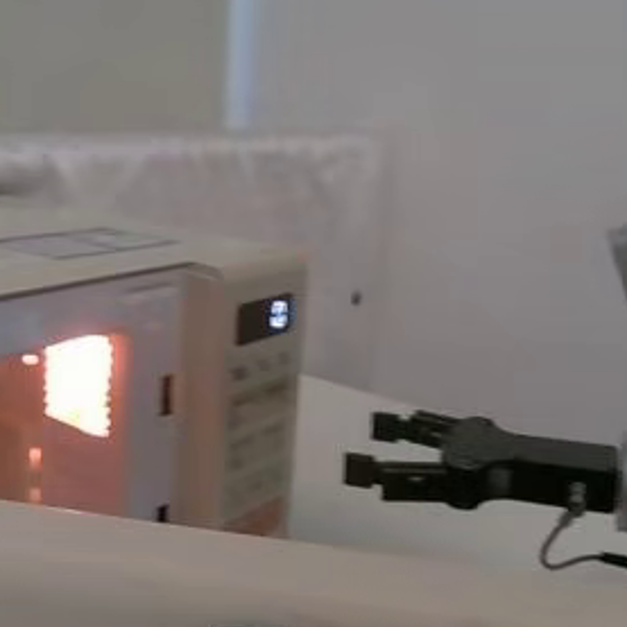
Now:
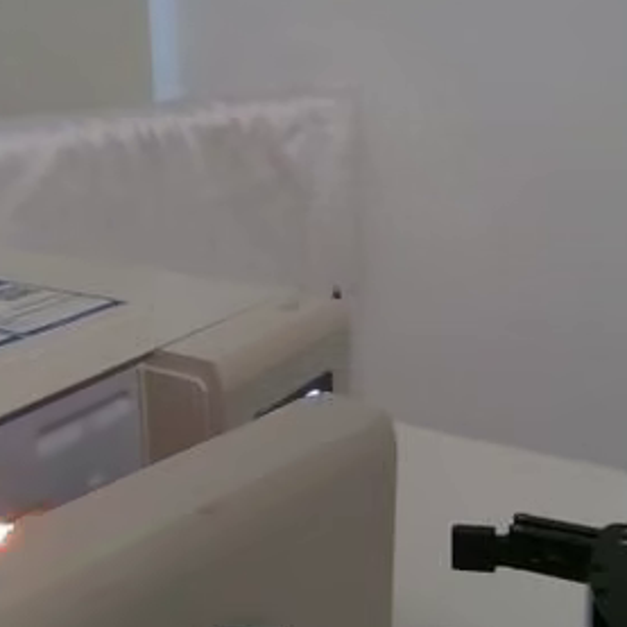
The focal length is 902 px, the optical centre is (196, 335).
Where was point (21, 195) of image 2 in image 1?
[118, 188]
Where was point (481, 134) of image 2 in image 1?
[482, 176]
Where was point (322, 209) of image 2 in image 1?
[352, 225]
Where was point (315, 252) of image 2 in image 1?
[343, 259]
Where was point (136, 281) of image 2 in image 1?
[187, 235]
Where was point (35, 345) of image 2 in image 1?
[127, 254]
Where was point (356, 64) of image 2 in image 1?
[389, 112]
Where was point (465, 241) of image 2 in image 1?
[464, 260]
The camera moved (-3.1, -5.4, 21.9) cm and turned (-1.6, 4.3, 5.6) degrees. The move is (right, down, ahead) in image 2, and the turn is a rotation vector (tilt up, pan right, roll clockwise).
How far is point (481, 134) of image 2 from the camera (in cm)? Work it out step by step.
In image 1: (482, 176)
Lens distortion: small
With the camera's turn undone = (482, 176) rotated by (1.6, -4.3, -5.6) degrees = (393, 130)
Disparity in x = 393 - 481 = -88 px
Pixels from centre = 393 - 196 = 197 px
Depth = (focal length · move right - pixels from centre · move ahead) / disparity = (902 · (-3.1) - 197 · 21.9) / (-88) = (-2796.2 - 4314.3) / (-88) = -7110.5 / (-88) = 80.8 cm
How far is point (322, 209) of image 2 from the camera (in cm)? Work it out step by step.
In image 1: (352, 225)
Lens distortion: small
With the camera's turn undone = (352, 225) rotated by (1.6, -4.3, -5.6) degrees = (271, 189)
Disparity in x = 271 - 322 = -51 px
Pixels from centre = 271 - 196 = 75 px
Depth = (focal length · move right - pixels from centre · move ahead) / disparity = (902 · (-3.1) - 75 · 21.9) / (-51) = (-2796.2 - 1642.5) / (-51) = -4438.7 / (-51) = 87.0 cm
